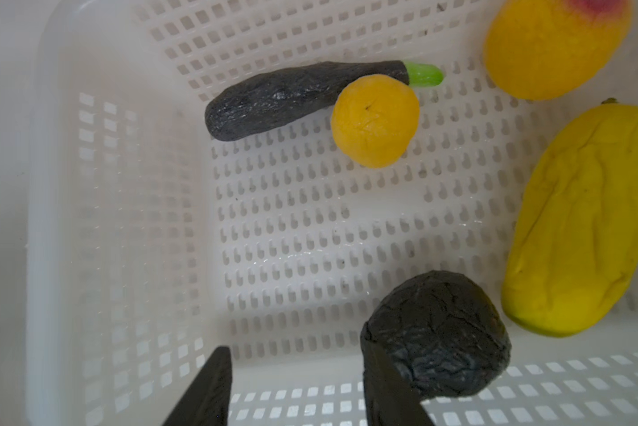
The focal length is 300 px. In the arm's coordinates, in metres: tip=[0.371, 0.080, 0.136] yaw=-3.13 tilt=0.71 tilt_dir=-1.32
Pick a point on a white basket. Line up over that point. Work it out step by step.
White basket: pixel (117, 192)
Going straight down, the gripper lands at: (329, 307)
Offset right in the picture ≈ -0.116 m
Offset up in the picture ≈ 0.067 m
Picture right, in the arm's axes = (cos(yaw), sin(yaw)) = (cos(-3.13), sin(-3.13)) = (-1.000, -0.012)
Picture up, in the arm's axes = (-sin(yaw), cos(yaw)) = (0.012, -1.000)
Move = offset right · picture right + offset up · picture up = -0.116 · (-1.000, -0.012) + 0.067 · (0.012, -1.000) = (0.117, -0.066) m
Target = tip + move = (0.371, 0.080) + (0.117, -0.066) = (0.488, 0.014) m
Distance to move = √(0.117² + (-0.066)²) = 0.134 m
Lined up to begin with (within 0.02 m)? 0.134 ≥ 0.02, so no
